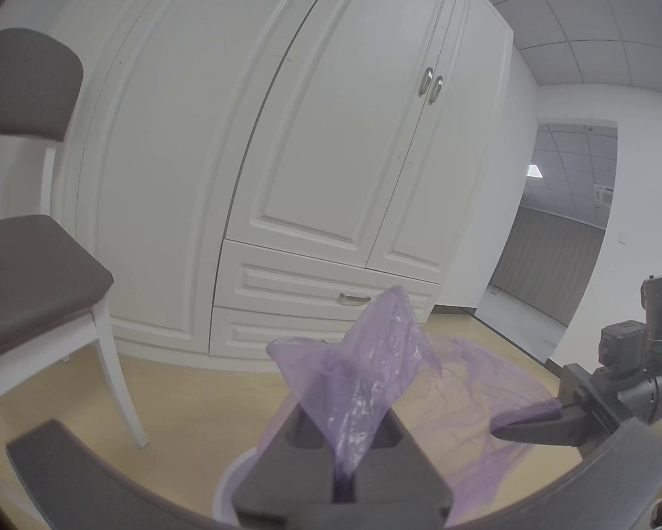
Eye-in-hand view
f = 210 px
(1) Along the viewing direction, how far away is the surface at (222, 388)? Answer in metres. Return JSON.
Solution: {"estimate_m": 0.552}
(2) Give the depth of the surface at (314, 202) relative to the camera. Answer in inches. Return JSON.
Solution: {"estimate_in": 19.9}
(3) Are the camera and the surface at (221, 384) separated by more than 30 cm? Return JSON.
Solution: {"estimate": true}
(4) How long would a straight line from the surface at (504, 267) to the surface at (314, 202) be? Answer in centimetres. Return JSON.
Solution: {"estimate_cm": 705.4}
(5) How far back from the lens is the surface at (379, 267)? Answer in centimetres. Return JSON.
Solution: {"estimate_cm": 64.7}
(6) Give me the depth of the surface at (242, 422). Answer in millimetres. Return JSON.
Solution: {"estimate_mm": 472}
